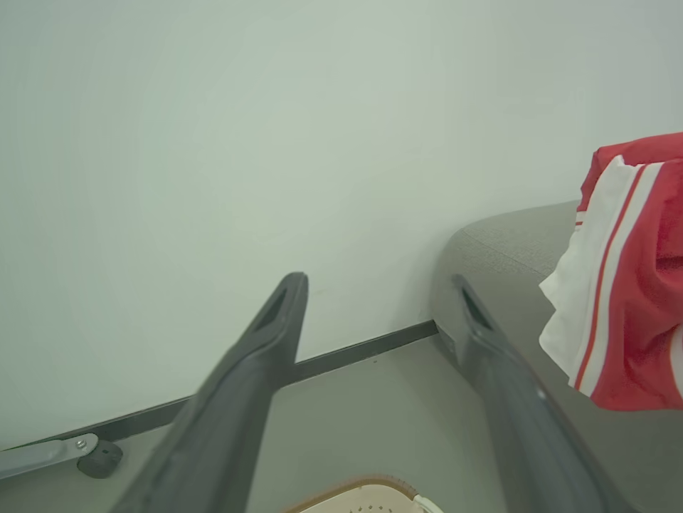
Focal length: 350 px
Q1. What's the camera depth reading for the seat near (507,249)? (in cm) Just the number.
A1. 58.1

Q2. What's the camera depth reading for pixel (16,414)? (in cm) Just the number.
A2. 55.6

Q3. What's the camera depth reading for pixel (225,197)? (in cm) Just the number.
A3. 56.2

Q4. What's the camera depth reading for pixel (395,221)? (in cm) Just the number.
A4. 70.1

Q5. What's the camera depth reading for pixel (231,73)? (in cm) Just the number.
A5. 50.3

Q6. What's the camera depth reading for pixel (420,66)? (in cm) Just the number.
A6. 59.7

